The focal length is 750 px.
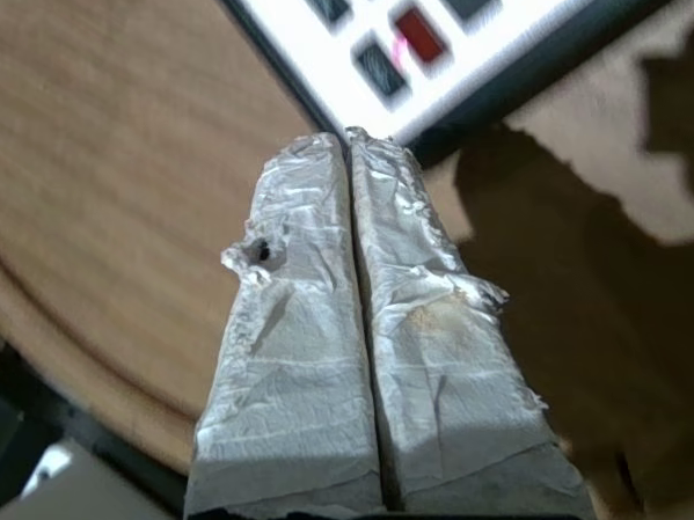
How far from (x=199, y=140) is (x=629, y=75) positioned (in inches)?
4.70

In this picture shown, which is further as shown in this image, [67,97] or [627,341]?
[67,97]

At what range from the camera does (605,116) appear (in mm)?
181

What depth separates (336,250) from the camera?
98 mm

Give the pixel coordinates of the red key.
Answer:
(422, 35)

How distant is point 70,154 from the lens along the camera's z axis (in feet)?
0.801

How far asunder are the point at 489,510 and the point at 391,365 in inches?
0.73

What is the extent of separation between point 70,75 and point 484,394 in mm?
199

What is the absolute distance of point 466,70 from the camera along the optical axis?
6.22 inches

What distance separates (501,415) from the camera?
0.274 ft

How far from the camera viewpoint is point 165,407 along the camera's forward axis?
256 mm

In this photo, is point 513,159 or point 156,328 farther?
point 156,328

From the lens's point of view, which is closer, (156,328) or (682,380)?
(682,380)

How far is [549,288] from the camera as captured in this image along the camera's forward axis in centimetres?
19.2

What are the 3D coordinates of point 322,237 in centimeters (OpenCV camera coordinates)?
(-0.4, -0.3, 10.0)

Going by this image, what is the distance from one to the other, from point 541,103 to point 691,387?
0.076 metres

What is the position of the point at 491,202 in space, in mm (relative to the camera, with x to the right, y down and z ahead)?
(36, -15, 194)

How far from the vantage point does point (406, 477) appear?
0.078m
